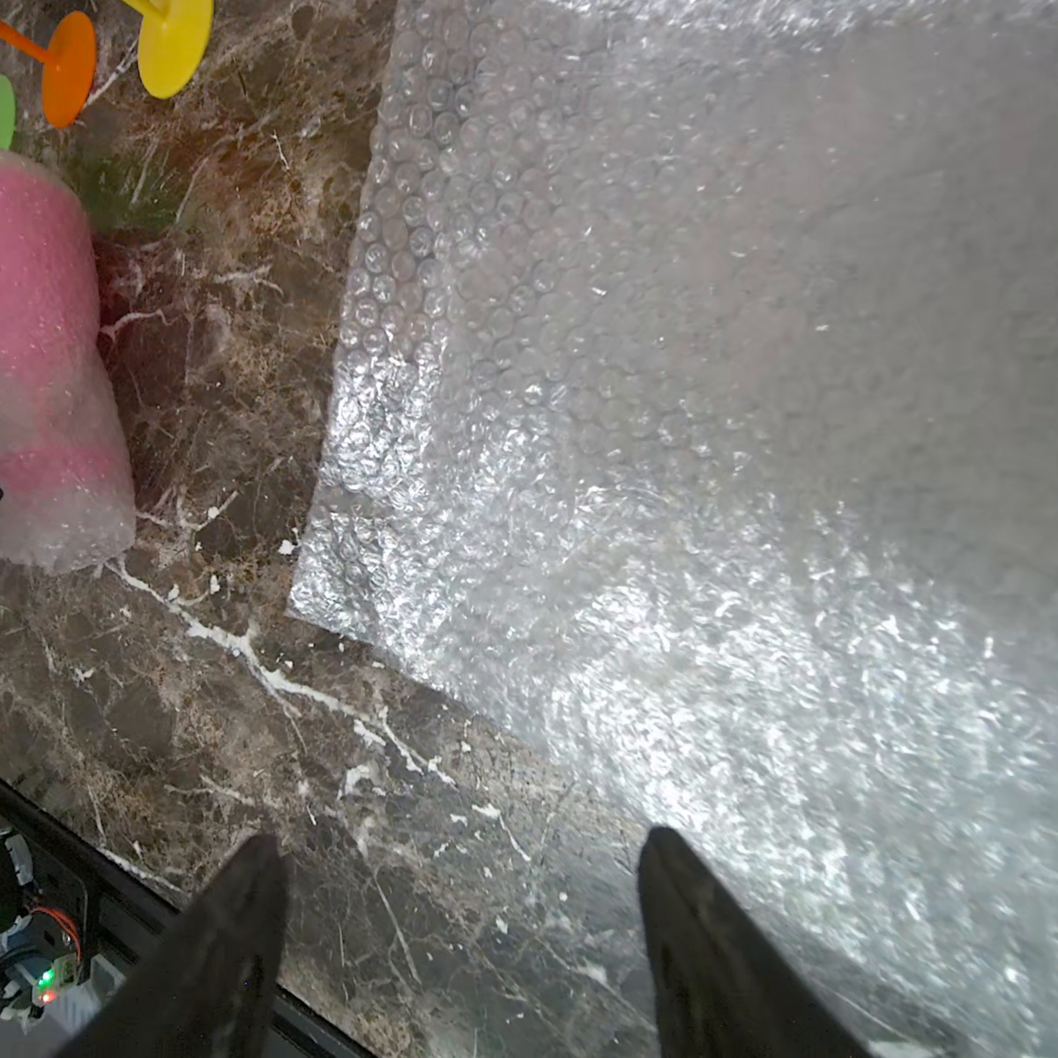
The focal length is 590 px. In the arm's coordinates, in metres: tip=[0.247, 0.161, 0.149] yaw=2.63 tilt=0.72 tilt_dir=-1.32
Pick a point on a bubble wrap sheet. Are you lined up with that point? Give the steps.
Bubble wrap sheet: at (812, 487)
Where the gripper would land if lowered vertically: (654, 699)
Offset right in the image ≈ 0.047 m
Offset up in the image ≈ 0.065 m
Image right, in the arm's axes = (cos(yaw), sin(yaw)) = (cos(2.63), sin(2.63)) = (-0.872, 0.490)
Image up, in the arm's axes = (-sin(yaw), cos(yaw)) = (-0.490, -0.872)
Move = offset right · image right + offset up · image up = 0.047 · (-0.872, 0.490) + 0.065 · (-0.490, -0.872) = (-0.073, -0.034) m
New position = tip + move = (0.247, 0.161) + (-0.073, -0.034) = (0.174, 0.127) m
Distance to move = √((-0.073)² + (-0.034)²) = 0.081 m
Lined up (within 0.02 m)? 0.081 ≥ 0.02, so no
